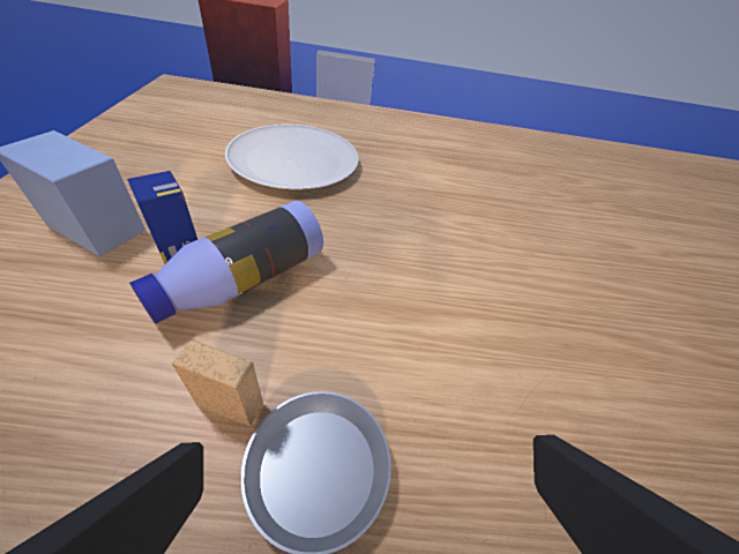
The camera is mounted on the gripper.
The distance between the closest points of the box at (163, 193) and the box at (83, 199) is 31mm.
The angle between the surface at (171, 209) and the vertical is 0 degrees.
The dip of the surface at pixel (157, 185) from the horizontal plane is 0 degrees.
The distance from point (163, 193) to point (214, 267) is 59mm.
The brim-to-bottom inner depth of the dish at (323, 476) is 12mm.
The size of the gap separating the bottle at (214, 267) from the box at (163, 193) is 9mm.
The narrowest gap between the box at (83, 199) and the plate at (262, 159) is 102mm.
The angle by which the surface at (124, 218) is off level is 90 degrees.
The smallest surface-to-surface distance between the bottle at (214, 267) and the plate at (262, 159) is 58mm.
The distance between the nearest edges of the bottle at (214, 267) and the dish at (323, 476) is 83mm.
